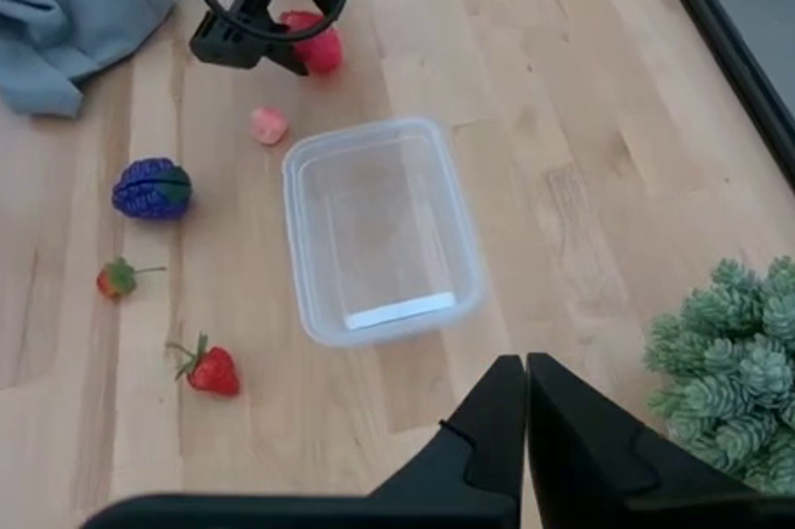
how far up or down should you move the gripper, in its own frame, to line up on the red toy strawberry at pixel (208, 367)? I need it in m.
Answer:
The gripper should go 0.131 m down.
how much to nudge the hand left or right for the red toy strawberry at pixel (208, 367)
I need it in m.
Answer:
I'd say 0.182 m to the left.
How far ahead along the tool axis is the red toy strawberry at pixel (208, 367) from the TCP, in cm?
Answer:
Something like 23.7 cm.
